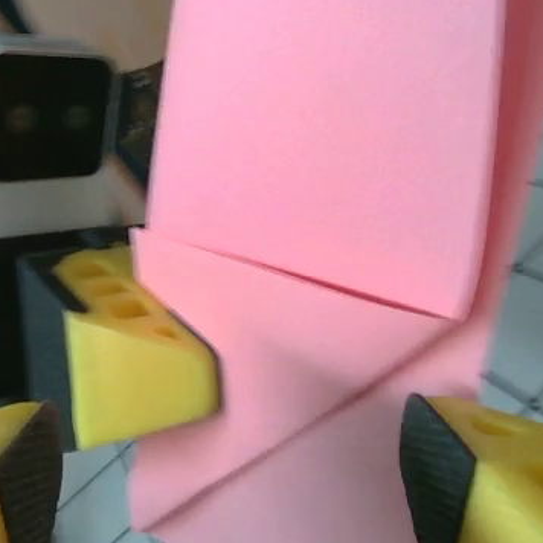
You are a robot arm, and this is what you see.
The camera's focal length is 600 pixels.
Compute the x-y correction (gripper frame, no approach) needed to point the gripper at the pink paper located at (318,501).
1.8 cm to the right and 3.6 cm down
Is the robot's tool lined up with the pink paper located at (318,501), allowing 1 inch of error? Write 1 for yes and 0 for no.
0
